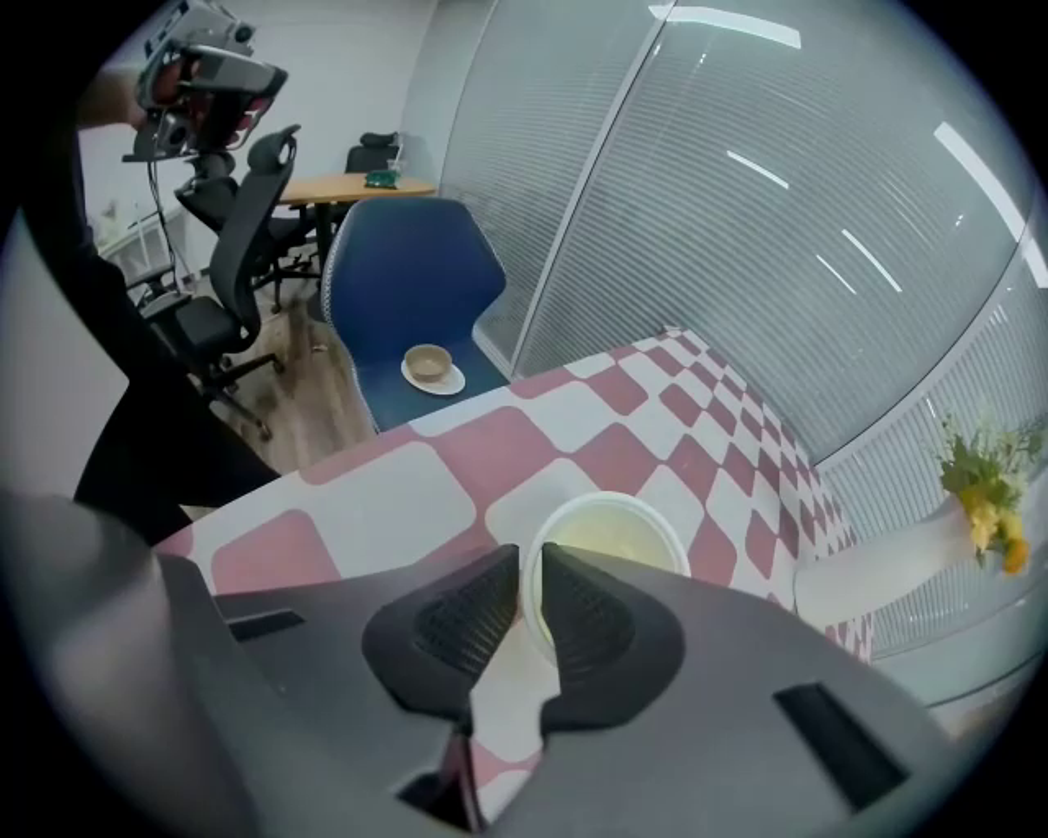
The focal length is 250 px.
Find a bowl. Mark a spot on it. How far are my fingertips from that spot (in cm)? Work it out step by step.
Where the fingertips would meet: at (511, 539), depth ≈ 10.7 cm
Bowl: at (428, 362), depth ≈ 66.7 cm
Forward = object depth − fingertip depth = 66.7 − 10.7 = 56.0 cm
Right of the fingertips ≈ -27.1 cm
Down from the fingertips ≈ -22.2 cm
Distance = √(forward² + right² + down²) = √(56.0² + (-27.1)² + (-22.2)²) = 66.1 cm
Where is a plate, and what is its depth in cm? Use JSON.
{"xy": [452, 382], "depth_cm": 66.6}
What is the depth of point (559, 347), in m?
1.088
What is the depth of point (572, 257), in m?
0.858
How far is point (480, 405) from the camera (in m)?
0.225
